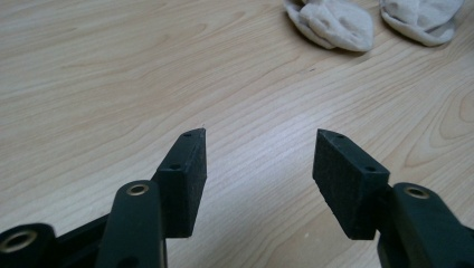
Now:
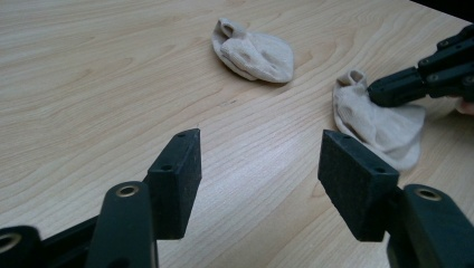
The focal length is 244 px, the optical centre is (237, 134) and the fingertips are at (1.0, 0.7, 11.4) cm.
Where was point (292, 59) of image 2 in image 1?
[371, 27]
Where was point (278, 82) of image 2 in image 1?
[359, 50]
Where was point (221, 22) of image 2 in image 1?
out of view
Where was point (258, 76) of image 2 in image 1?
[338, 44]
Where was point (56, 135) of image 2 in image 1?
[150, 95]
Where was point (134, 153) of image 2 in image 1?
[224, 115]
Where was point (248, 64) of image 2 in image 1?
[329, 31]
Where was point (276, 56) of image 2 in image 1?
[356, 23]
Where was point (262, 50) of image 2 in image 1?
[340, 17]
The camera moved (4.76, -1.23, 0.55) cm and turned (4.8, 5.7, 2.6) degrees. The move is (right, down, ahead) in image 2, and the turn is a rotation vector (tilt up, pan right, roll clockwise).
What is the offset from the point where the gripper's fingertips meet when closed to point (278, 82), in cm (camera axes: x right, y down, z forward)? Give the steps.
In image 1: (359, 50)
Lens distortion: small
Without the rotation = (359, 50) rotated by (-4.8, -5.7, -2.6) degrees = (324, 71)
Shift in x = 324 - 278 = 46 px
Pixels from centre = 324 - 237 = 87 px
Depth = (focal length * move right - pixels from centre * move ahead) / shift = (244 * 4.76 - 87 * 0.55) / 46 = (1161.44 - 47.85) / 46 = 1113.59 / 46 = 24.2 cm
Right of the camera = (x - centre x) * depth / focal length = (278 - 237) * 24.2 / 244 = 4.1 cm
Down from the camera = (y - centre y) * depth / focal length = (82 - 134) * 24.2 / 244 = -5.2 cm
From the fingertips = (right, down, depth) - fingertips = (4.1, -5.2, 24.2) - (1.0, 0.7, 11.4) = (3.1, -5.9, 12.8) cm
Between the fingers? no
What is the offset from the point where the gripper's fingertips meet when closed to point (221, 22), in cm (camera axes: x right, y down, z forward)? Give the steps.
In image 1: out of view, so can't triangulate
Depth: about 25.4 cm
Right of the camera = (x - centre x) * depth / focal length = (221 - 237) * 25.4 / 244 = -1.7 cm
Down from the camera = (y - centre y) * depth / focal length = (22 - 134) * 25.4 / 244 = -11.7 cm
From the fingertips = (right, down, depth) - fingertips = (-1.7, -11.7, 25.4) - (1.0, 0.7, 11.4) = (-2.7, -12.4, 14.0) cm
Between the fingers? no
